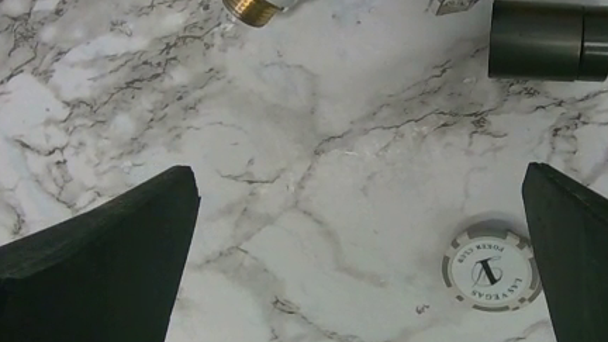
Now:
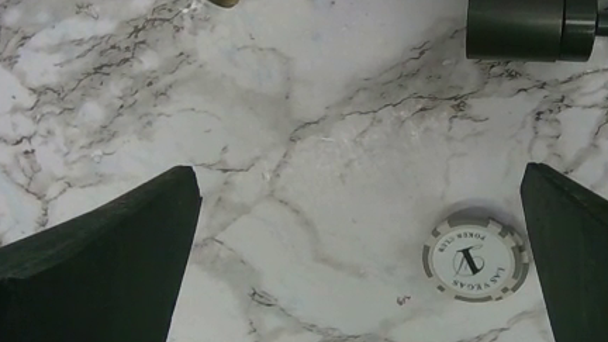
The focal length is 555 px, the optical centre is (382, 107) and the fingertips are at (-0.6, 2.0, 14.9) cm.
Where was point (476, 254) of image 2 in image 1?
[494, 265]
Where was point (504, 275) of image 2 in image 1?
[521, 285]
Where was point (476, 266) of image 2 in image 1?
[494, 277]
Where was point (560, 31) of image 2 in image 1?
[579, 53]
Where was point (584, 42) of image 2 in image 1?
[602, 64]
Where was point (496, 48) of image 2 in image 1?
[516, 68]
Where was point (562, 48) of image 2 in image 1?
[580, 69]
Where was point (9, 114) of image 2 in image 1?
[42, 126]
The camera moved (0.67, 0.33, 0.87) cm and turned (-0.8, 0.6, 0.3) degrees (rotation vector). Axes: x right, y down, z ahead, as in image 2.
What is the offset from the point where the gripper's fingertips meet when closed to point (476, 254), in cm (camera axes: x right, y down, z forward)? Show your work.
In image 1: (494, 265)
Lens distortion: small
Corrected for the turn = (494, 265) rotated by (0.8, -0.6, -0.3) degrees = (488, 256)
Shift in x = 488 - 476 = 12 px
Pixels from centre = 488 - 382 = 106 px
Depth = (focal length × move right - pixels from centre × move ahead) / shift = (555 × 0.67 - 106 × 0.87) / 12 = (371.85 - 92.22) / 12 = 279.63 / 12 = 23.3 cm
Right of the camera = (x - centre x) × depth / focal length = (476 - 382) × 23.3 / 555 = 3.9 cm
Down from the camera = (y - centre y) × depth / focal length = (254 - 107) × 23.3 / 555 = 6.2 cm
Offset = (right, down, depth) - fingertips = (3.9, 6.2, 23.3) - (-0.6, 2.0, 14.9) = (4.5, 4.2, 8.4) cm
Between the fingers? no
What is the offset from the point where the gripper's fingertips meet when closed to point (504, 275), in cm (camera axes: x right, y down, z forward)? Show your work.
In image 1: (521, 285)
Lens distortion: small
Corrected for the turn = (521, 285) rotated by (0.8, -0.6, -0.3) degrees = (515, 275)
Shift in x = 515 - 504 = 11 px
Pixels from centre = 515 - 382 = 133 px
Depth = (focal length × move right - pixels from centre × move ahead) / shift = (555 × 0.67 - 133 × 0.87) / 11 = (371.85 - 115.71) / 11 = 256.14 / 11 = 23.3 cm
Right of the camera = (x - centre x) × depth / focal length = (504 - 382) × 23.3 / 555 = 5.1 cm
Down from the camera = (y - centre y) × depth / focal length = (275 - 107) × 23.3 / 555 = 7.1 cm
Offset = (right, down, depth) - fingertips = (5.1, 7.1, 23.3) - (-0.6, 2.0, 14.9) = (5.7, 5.1, 8.4) cm
Between the fingers? no
